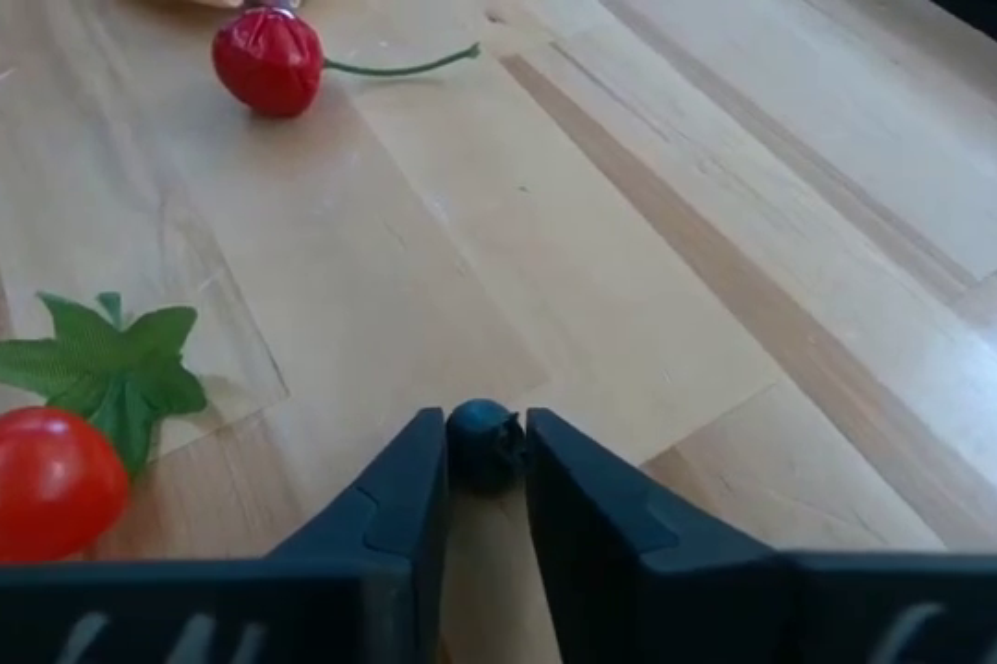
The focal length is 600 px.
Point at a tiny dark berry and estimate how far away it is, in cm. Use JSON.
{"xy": [480, 439], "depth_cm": 10.6}
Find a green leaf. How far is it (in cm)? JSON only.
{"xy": [126, 384], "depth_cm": 11.3}
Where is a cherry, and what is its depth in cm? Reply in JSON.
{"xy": [270, 59], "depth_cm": 14.1}
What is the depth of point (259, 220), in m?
0.134
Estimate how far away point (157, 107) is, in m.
0.150
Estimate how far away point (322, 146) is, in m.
0.146
